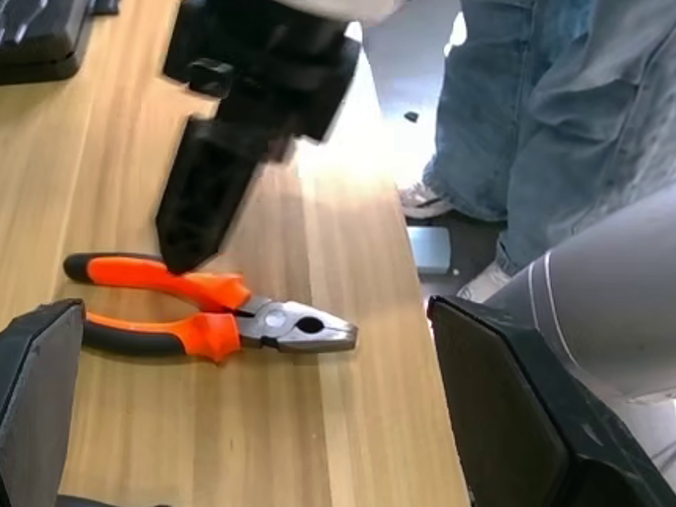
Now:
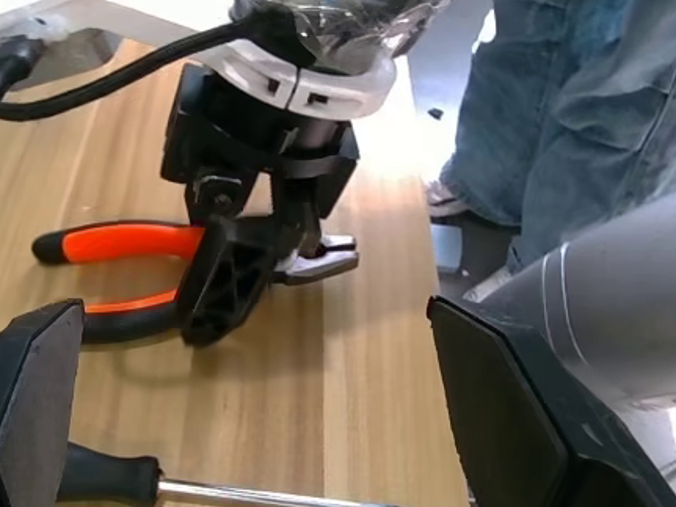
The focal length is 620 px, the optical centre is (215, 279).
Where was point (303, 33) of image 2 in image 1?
moved
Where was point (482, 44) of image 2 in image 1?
[454, 47]
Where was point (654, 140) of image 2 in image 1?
[629, 130]
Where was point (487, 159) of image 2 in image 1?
[469, 158]
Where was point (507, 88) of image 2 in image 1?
[482, 89]
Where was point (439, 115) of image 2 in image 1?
[415, 118]
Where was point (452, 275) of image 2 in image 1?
[444, 275]
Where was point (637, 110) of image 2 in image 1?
[610, 102]
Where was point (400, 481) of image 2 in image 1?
[406, 505]
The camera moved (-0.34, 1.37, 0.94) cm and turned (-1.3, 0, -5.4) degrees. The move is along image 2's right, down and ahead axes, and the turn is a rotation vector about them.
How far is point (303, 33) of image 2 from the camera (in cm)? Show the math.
In image 1: it moved, so can't triangulate
Depth ≈ 18.2 cm
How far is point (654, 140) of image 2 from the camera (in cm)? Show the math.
In image 1: (629, 130)
Lens distortion: too large to triangulate
Depth ≈ 67.4 cm
